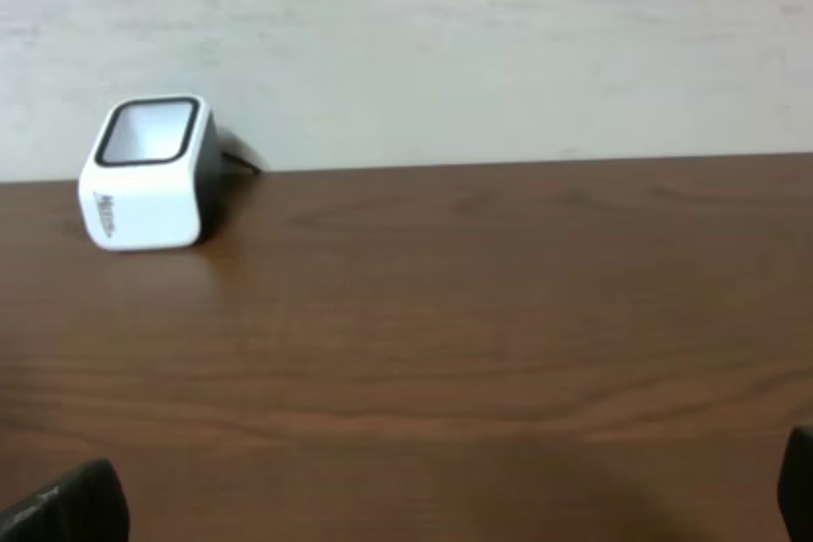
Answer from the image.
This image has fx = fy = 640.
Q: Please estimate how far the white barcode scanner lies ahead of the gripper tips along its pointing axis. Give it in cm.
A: 37.8
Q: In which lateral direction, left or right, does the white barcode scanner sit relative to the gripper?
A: left
